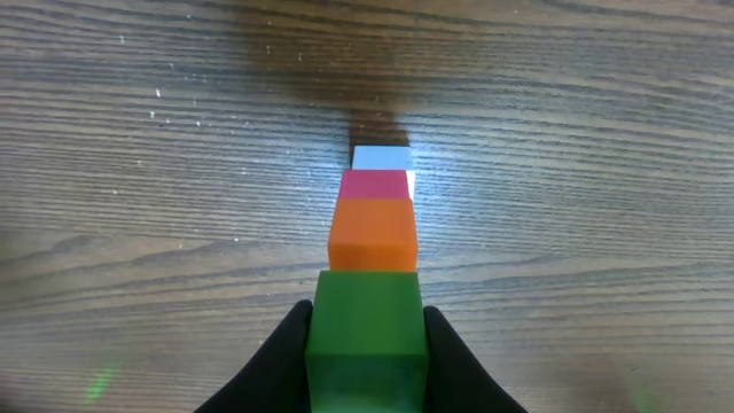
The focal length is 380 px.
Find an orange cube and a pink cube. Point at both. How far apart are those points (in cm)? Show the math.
Orange cube: pixel (373, 234), depth: about 11.2 cm
Pink cube: pixel (376, 182), depth: about 13.6 cm
Gap across the image: about 1.7 cm
Depth gap = 13.6 - 11.2 = 2.4 cm
Straight-line distance = sqrt(gap across the image^2 + depth gap^2) = sqrt(1.7^2 + 2.4^2) = 2.9 cm
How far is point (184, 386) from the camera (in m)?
0.275
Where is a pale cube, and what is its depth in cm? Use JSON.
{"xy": [382, 157], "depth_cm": 16.6}
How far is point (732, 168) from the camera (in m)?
0.175
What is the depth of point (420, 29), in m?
0.148
